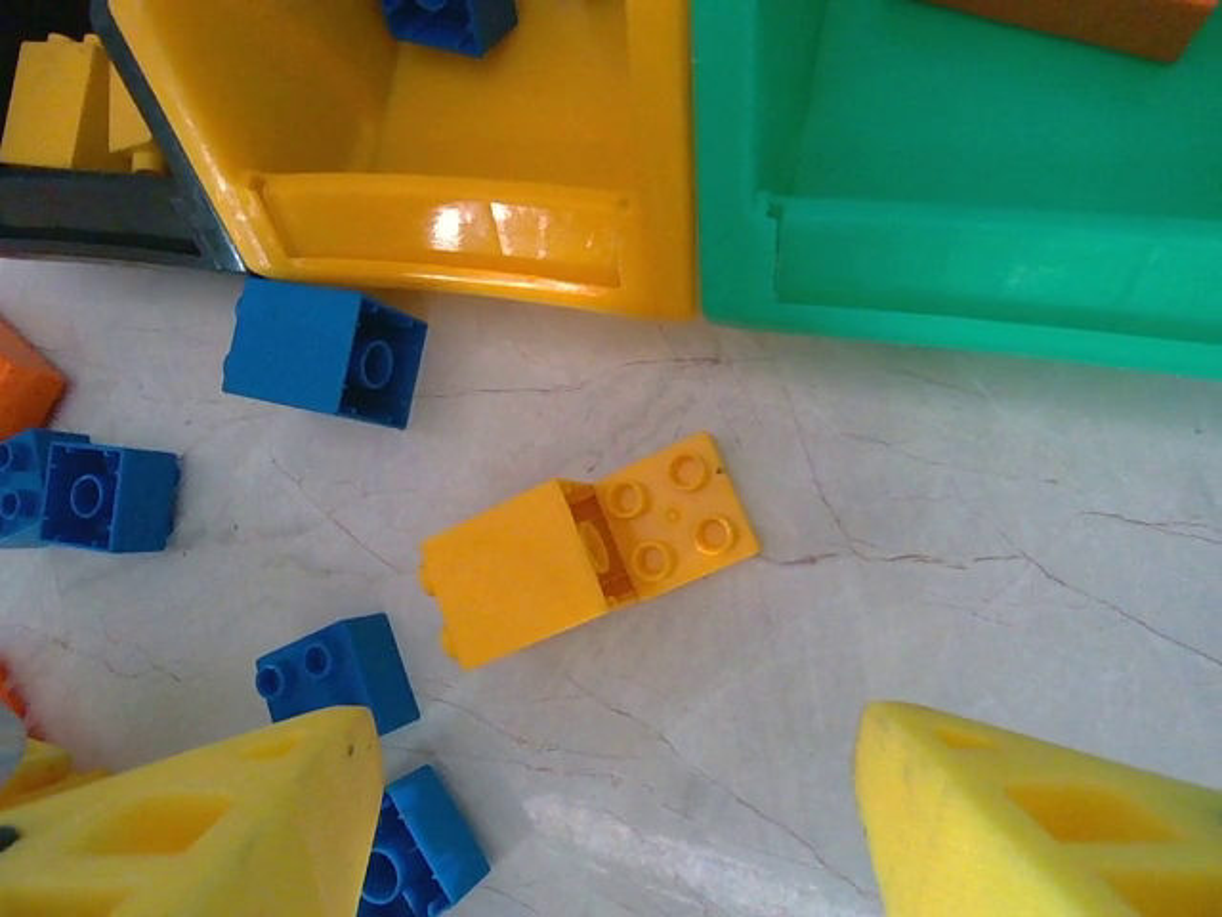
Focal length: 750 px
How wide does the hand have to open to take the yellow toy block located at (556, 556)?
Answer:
Around 3.0cm
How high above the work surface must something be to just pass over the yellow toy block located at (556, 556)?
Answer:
Around 3.2cm
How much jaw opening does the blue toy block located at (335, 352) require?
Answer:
Around 3.0cm
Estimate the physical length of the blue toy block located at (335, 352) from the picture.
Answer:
Around 4.9cm
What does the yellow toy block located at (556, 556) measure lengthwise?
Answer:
Around 7.3cm
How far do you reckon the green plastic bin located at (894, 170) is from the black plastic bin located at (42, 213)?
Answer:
Around 23.8cm
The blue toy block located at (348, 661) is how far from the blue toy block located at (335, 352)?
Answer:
Around 7.9cm
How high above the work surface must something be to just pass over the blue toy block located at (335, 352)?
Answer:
Around 3.2cm
